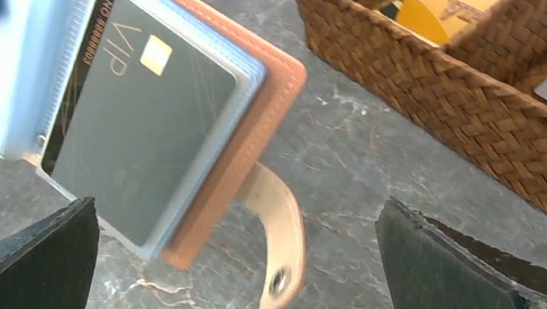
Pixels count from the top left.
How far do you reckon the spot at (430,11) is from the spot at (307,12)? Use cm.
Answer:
8.8 centimeters
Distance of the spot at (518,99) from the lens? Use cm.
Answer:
22.2 centimeters
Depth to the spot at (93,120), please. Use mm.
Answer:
169 millimeters
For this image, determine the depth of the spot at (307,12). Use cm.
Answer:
35.1 centimeters
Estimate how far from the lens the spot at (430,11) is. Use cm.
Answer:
35.1 centimeters
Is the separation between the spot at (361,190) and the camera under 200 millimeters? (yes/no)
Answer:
no
